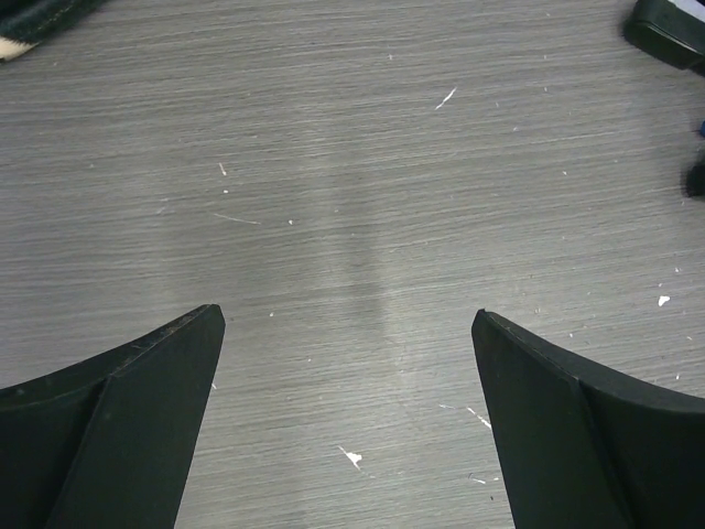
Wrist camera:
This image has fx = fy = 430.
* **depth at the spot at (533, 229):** 34.6 cm
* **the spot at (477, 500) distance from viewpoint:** 33.5 cm
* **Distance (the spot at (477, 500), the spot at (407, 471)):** 6.1 cm
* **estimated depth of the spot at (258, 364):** 33.1 cm
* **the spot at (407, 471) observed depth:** 33.3 cm
